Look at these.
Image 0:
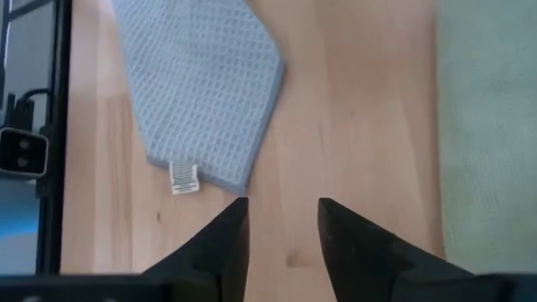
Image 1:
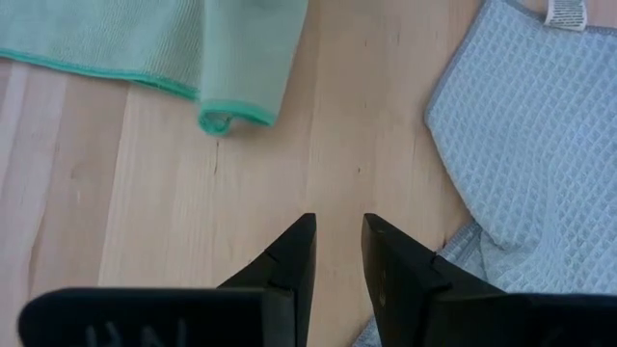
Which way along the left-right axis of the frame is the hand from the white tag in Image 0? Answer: right
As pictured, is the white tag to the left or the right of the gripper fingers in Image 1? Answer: right
